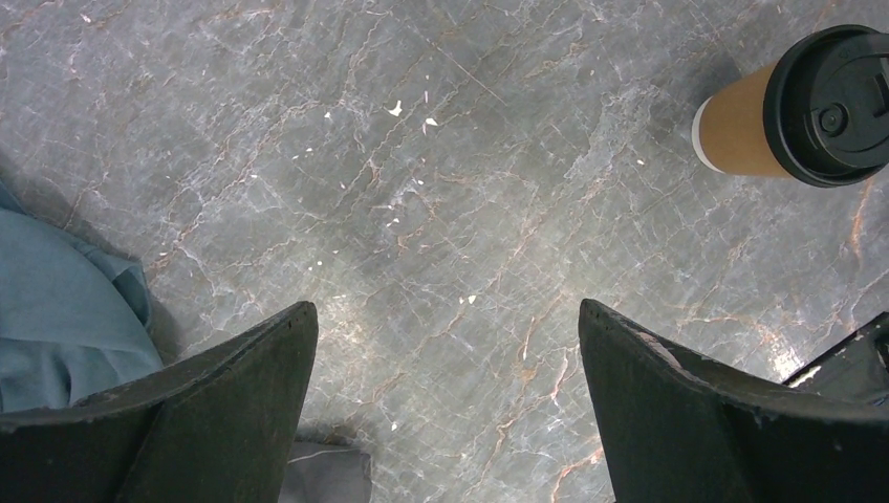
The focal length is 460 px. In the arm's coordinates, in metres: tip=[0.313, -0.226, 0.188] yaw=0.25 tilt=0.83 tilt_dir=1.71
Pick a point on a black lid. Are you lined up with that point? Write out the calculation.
Black lid: at (825, 110)
Going straight down, the gripper lands at: (419, 263)
Error right in the image ~ 0.214 m
Error up in the image ~ 0.087 m
Image right, in the arm's axes = (cos(yaw), sin(yaw)) = (cos(0.25), sin(0.25)) = (0.969, 0.247)
Image up, in the arm's axes = (-sin(yaw), cos(yaw)) = (-0.247, 0.969)
Move = error right * image right + error up * image up = 0.214 * (0.969, 0.247) + 0.087 * (-0.247, 0.969) = (0.186, 0.137) m
Goal = tip + move = (0.313, -0.226) + (0.186, 0.137) = (0.499, -0.089) m
Length of the move = sqrt(0.186**2 + 0.137**2) = 0.231 m
Lined up (within 0.02 m)? 0.231 >= 0.02, so no
